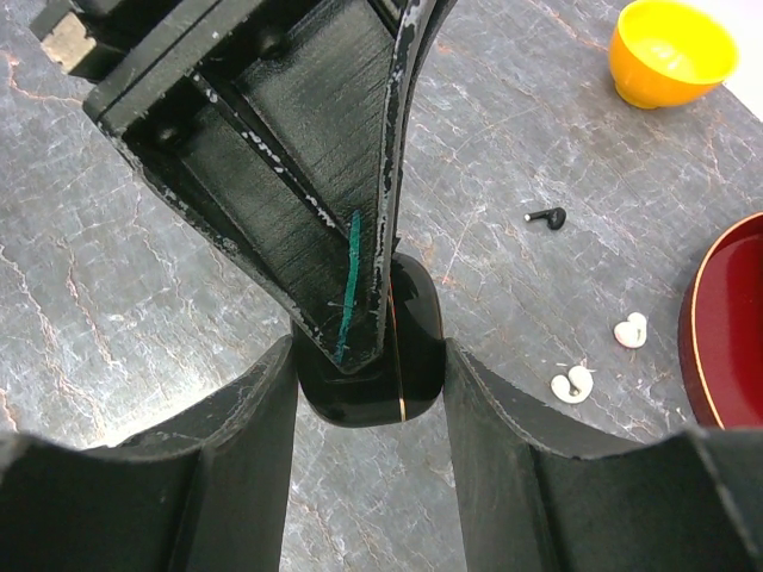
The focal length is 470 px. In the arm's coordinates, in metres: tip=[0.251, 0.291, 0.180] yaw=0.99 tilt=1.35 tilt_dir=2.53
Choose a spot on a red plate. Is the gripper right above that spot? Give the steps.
Red plate: pixel (721, 310)
Where the gripper would land: (373, 352)
Offset right in the picture ≈ 0.287 m
Offset up in the picture ≈ 0.098 m
Picture right, in the arm's axes = (cos(yaw), sin(yaw)) = (cos(0.99), sin(0.99)) = (0.549, 0.836)
Picture up, in the arm's axes = (-sin(yaw), cos(yaw)) = (-0.836, 0.549)
Move = offset right × picture right + offset up × picture up = 0.287 × (0.549, 0.836) + 0.098 × (-0.836, 0.549) = (0.076, 0.294) m
New position = tip + move = (0.251, 0.291) + (0.076, 0.294) = (0.327, 0.585) m
Distance to move = √(0.076² + 0.294²) = 0.304 m
Lined up (within 0.02 m)? 0.304 ≥ 0.02, so no
